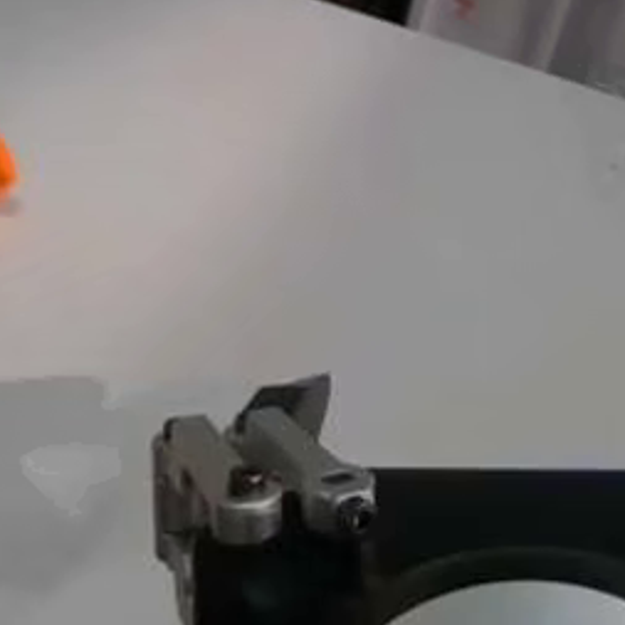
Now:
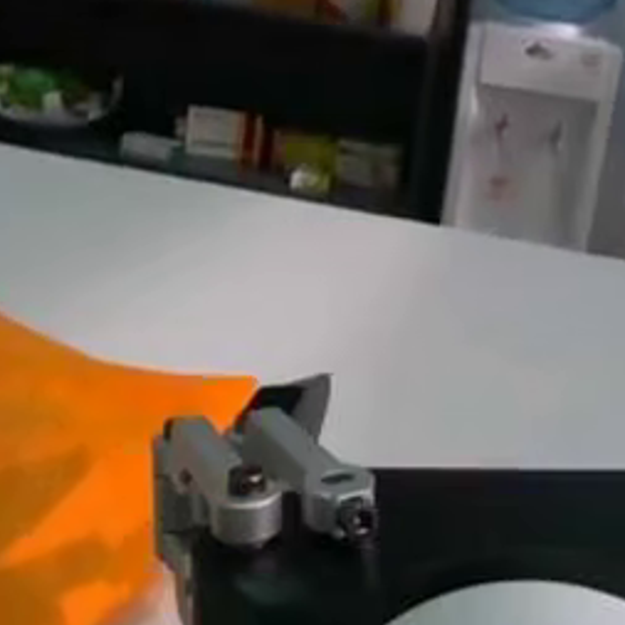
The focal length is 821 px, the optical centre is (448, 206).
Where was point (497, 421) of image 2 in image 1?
[448, 211]
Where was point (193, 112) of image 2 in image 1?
out of view
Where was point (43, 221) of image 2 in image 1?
out of view
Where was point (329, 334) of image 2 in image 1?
[296, 116]
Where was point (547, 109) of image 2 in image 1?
out of view
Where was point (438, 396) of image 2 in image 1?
[396, 183]
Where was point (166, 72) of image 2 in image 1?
out of view
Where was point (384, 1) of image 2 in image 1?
out of view
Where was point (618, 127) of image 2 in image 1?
out of view
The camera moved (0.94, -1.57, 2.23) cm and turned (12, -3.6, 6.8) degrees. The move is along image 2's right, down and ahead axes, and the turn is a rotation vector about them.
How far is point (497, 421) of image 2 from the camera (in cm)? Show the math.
Match in image 1: (448, 211)
Lens distortion: small
Without the rotation = (448, 211) rotated by (-12, 3.6, -6.8) degrees = (511, 382)
Parallax in y = 382 - 421 = -39 px
Pixels from centre = 382 - 206 = 176 px
Depth = (focal length * move down - pixels from centre * move ahead) / parallax = (821 * (-1.57) - 176 * 2.23) / (-39) = (-1288.97 - 392.48) / (-39) = -1681.45 / (-39) = 43.1 cm
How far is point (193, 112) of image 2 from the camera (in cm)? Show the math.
Match in image 1: out of view, so can't triangulate
Depth ≈ 191.6 cm
